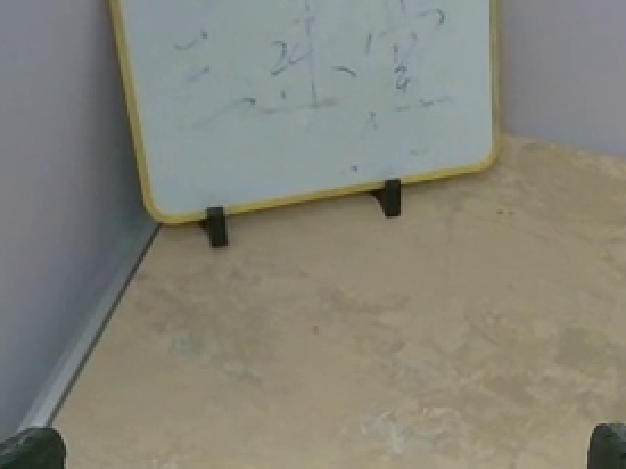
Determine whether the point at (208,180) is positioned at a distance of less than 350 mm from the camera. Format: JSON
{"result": false}
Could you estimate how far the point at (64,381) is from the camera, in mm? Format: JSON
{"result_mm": 628}
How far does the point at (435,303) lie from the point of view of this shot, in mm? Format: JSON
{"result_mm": 674}
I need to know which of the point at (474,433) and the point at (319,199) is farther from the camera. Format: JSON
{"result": "point at (319,199)"}
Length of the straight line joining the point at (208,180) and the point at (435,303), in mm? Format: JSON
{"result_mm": 198}
